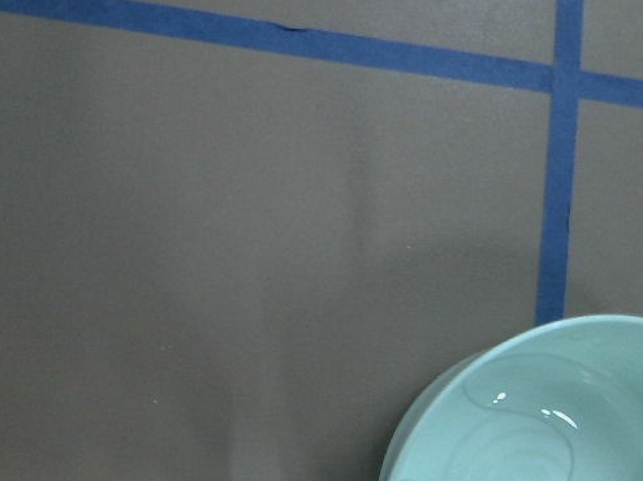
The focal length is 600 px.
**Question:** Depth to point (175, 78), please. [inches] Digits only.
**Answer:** 7.5

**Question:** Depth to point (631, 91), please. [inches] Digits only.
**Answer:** 8.2

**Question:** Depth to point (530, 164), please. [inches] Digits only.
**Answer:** 8.0

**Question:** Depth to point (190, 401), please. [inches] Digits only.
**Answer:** 7.3

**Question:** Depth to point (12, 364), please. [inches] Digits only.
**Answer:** 7.1

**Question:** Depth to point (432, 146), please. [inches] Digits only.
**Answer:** 7.8

